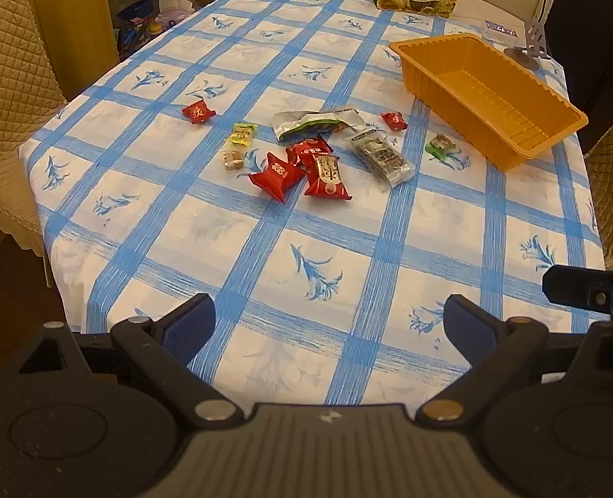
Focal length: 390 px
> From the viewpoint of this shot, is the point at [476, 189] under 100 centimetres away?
yes
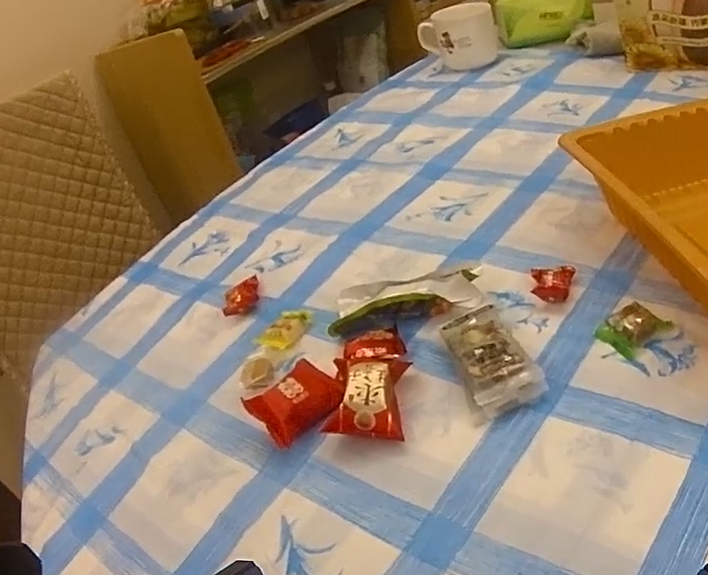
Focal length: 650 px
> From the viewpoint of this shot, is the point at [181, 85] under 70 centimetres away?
no
